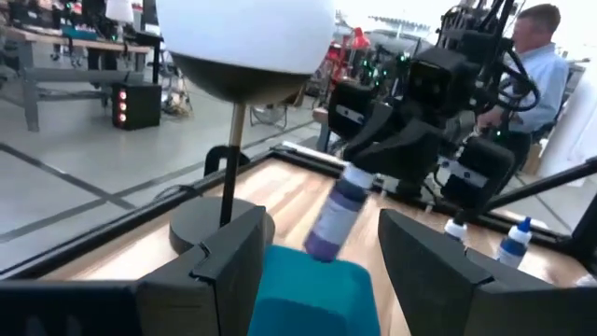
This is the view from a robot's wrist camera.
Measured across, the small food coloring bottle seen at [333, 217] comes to 3 centimeters.
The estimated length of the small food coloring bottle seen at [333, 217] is 10 centimeters.
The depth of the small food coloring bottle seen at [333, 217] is 27 centimeters.
